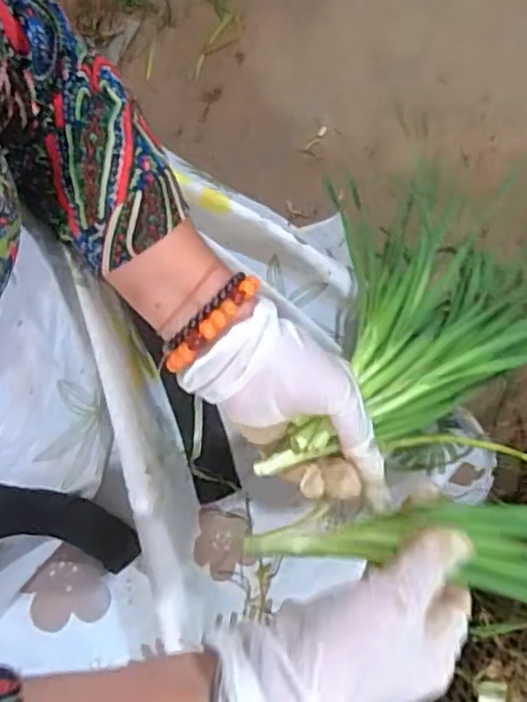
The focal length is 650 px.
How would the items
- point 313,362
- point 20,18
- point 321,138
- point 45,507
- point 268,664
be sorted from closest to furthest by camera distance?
1. point 20,18
2. point 268,664
3. point 313,362
4. point 45,507
5. point 321,138

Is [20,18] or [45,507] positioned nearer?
[20,18]

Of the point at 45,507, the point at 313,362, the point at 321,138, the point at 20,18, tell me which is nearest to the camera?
the point at 20,18

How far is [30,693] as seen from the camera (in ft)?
1.080

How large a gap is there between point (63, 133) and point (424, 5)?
3.144 feet

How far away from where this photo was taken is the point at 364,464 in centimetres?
38.6

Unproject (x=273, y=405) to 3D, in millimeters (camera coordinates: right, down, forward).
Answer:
(5, 26, 362)

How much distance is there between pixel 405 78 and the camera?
3.299ft

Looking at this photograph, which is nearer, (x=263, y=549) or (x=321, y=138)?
(x=263, y=549)

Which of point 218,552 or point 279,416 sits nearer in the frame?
point 279,416

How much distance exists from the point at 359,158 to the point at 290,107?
0.471ft

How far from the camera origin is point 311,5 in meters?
1.045

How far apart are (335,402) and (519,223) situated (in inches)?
29.23

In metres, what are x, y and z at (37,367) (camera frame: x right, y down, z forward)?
(-0.120, 0.006, 0.353)

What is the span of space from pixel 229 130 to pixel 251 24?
0.209 metres

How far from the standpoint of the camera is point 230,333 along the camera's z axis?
34.3 centimetres

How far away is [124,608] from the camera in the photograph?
48.3cm

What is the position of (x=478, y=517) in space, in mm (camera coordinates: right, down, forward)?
(115, 85, 375)

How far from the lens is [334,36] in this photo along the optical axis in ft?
3.395

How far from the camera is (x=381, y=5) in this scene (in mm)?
1045

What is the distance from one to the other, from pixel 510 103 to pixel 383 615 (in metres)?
0.908

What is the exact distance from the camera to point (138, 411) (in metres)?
0.429

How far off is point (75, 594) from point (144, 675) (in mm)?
167
